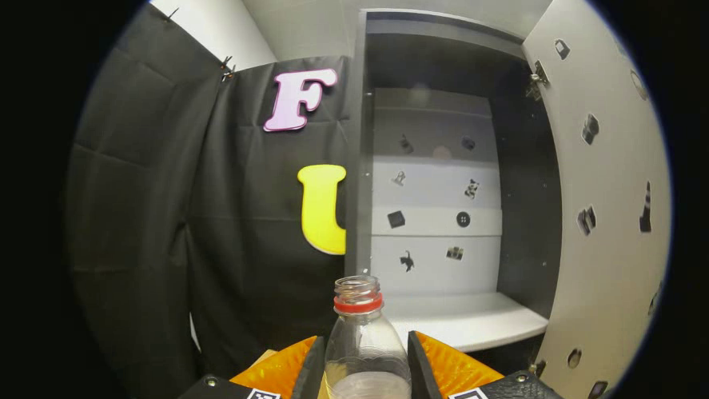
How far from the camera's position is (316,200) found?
77.0 centimetres

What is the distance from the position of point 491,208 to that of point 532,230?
0.172m

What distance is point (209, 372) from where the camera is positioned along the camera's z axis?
743 mm

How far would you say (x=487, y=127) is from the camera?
601 millimetres

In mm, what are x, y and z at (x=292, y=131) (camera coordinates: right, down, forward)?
(-226, -280, 872)

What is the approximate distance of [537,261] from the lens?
14.97 inches

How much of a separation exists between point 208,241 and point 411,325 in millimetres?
776

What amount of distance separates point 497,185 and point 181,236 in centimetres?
110.6

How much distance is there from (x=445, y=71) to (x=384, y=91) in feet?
0.597

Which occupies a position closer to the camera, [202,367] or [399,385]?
[399,385]

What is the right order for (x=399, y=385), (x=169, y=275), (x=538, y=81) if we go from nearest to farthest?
(x=399, y=385) < (x=538, y=81) < (x=169, y=275)

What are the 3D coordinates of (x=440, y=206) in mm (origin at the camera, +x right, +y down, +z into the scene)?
(207, 18, 592)

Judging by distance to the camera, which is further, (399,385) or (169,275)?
(169,275)

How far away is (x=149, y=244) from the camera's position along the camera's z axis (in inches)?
26.94

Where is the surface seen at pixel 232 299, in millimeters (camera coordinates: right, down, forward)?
(-445, 398, 771)

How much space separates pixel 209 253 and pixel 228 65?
3.992ft

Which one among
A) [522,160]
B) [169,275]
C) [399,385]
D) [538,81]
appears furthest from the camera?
[169,275]

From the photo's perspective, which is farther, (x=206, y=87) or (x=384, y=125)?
(x=206, y=87)

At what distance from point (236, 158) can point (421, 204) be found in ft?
2.312

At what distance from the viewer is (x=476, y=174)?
0.594m

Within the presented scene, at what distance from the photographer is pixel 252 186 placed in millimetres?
836

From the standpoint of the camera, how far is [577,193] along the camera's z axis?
0.867 ft

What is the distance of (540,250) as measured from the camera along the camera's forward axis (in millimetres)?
376
